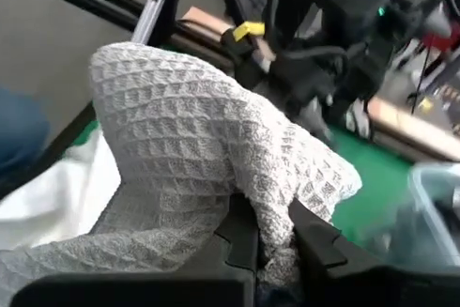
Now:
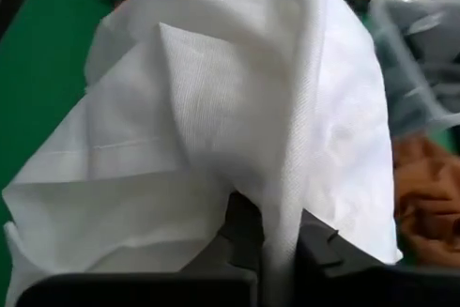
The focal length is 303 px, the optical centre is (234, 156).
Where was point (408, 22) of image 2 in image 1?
[444, 194]
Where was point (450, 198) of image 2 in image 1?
out of view
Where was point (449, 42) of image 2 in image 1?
out of view
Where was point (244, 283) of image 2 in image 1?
on the gripper
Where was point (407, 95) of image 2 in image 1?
hidden
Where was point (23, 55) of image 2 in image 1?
hidden
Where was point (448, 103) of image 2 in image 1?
out of view
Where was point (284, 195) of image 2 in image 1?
moved
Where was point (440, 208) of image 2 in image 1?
out of view
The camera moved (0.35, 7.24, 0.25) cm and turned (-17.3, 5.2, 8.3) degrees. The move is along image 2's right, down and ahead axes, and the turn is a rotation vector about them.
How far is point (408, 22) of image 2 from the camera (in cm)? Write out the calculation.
Match in image 1: (444, 194)
Lens distortion: small
With the camera's turn undone = (444, 194) rotated by (17.3, -5.2, -8.3) degrees = (406, 74)
Parallax in y = 74 - 22 = 52 px
Pixels from centre = 74 - 156 = -82 px
Depth = (focal length * move down - pixels from centre * move ahead) / parallax = (303 * 7.24 - (-82) * 0.25) / 52 = (2193.72 - (-20.5)) / 52 = 2214.22 / 52 = 42.6 cm
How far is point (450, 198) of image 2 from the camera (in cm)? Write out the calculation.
Match in image 1: out of view, so can't triangulate
Depth by eye: about 40.8 cm
